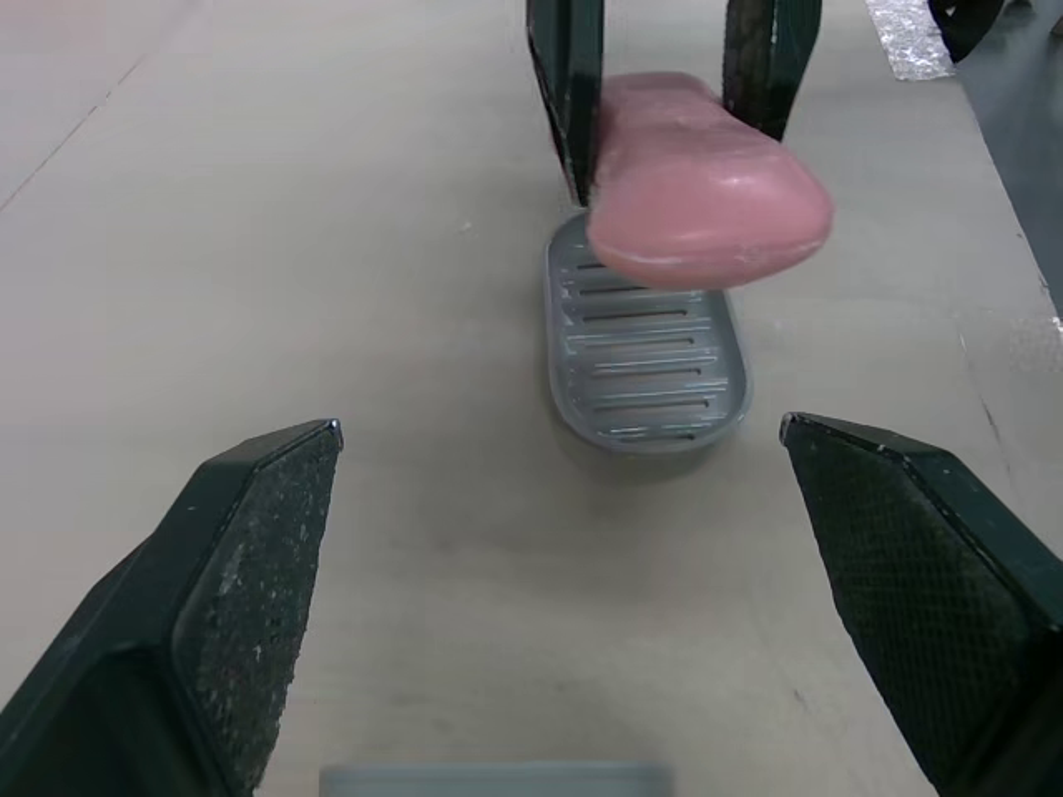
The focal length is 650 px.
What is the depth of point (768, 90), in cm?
14.2
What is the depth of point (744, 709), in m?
0.134
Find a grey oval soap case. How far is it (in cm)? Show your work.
Location: (648, 359)
Edge pixels: (547, 333), (734, 333)
Apparent size = 734 - 547 = 187 px
Actual size: about 5.6 cm
Distance from the camera = focal length * actual size / apparent size = 650 * 5.6 / 187 = 19.5 cm
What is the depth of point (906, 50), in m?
0.292
